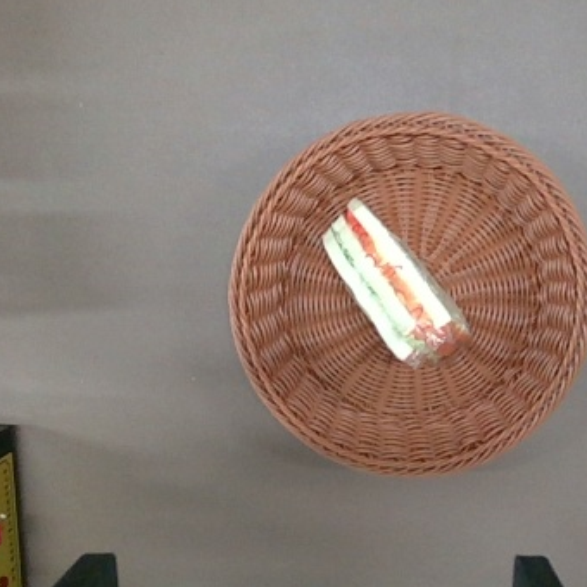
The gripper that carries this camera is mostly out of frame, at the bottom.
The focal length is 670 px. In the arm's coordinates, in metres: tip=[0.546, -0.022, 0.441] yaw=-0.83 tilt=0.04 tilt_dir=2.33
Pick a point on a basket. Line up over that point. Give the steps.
Basket: pixel (472, 202)
Going straight down, the gripper lands at: (374, 329)
Offset right in the picture ~ 0.083 m
Offset up in the picture ~ 0.107 m
Picture right, in the arm's axes = (cos(yaw), sin(yaw)) = (cos(-0.83), sin(-0.83)) = (0.675, -0.738)
Picture up, in the arm's axes = (-sin(yaw), cos(yaw)) = (0.738, 0.675)
Move = offset right * picture right + offset up * picture up = 0.083 * (0.675, -0.738) + 0.107 * (0.738, 0.675) = (0.135, 0.011) m
Goal = tip + move = (0.546, -0.022) + (0.135, 0.011) = (0.681, -0.011) m
Length of the move = sqrt(0.135**2 + 0.011**2) = 0.135 m
Lined up before the move (within 0.02 m)? 0.135 >= 0.02, so no
